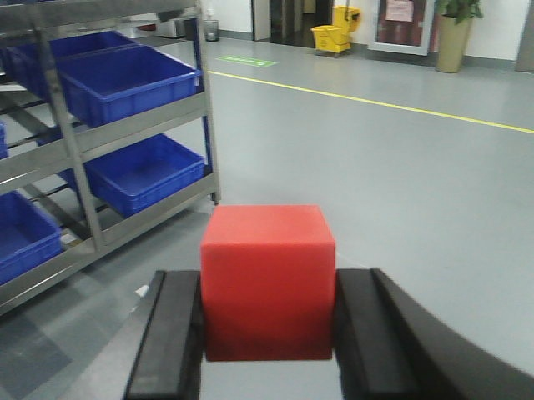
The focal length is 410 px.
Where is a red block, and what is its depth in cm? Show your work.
Position in the image: (268, 274)
Endpoints: (267, 206), (268, 359)
Size in the image = √((268 − 267)² + (359 − 206)²) = 153 px
Physical size ≈ 4.8 cm
Distance = focal length × physical size / size in the image = 410 × 4.8 / 153 = 12.9 cm
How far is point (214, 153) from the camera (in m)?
1.90
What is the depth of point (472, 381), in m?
0.07
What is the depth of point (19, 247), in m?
1.49
